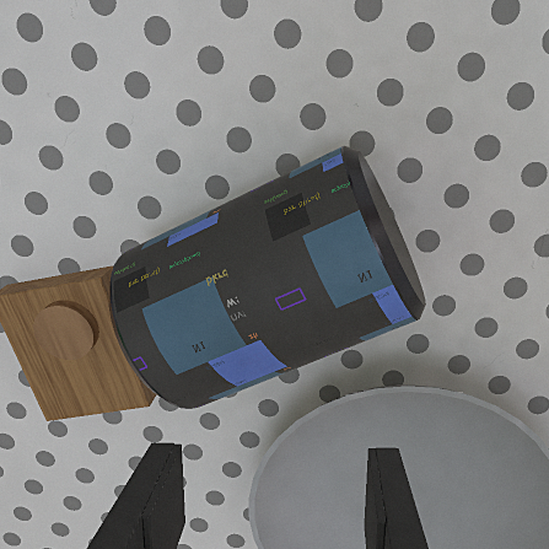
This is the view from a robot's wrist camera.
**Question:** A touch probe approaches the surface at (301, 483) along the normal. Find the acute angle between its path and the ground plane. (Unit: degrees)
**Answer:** 58

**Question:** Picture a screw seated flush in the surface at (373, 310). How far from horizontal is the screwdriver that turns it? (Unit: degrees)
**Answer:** 67

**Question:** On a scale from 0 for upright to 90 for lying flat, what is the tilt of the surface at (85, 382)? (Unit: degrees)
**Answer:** 90

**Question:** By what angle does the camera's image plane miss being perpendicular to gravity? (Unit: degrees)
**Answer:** 24

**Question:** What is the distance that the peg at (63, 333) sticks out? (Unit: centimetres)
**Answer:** 0.6

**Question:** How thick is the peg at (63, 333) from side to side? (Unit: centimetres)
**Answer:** 2.9

